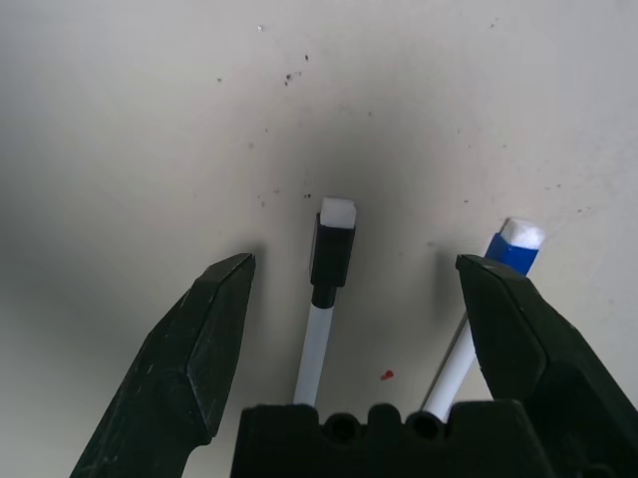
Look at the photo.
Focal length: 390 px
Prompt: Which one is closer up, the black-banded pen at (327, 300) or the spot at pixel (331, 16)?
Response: the spot at pixel (331, 16)

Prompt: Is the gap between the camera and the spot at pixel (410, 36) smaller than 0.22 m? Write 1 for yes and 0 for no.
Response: 1

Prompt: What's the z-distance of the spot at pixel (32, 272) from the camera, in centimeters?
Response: 15.2 cm

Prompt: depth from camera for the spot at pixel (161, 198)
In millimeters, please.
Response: 140 mm

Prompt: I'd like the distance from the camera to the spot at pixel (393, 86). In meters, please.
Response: 0.126 m

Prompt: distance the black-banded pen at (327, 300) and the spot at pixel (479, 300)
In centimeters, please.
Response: 6.2 cm

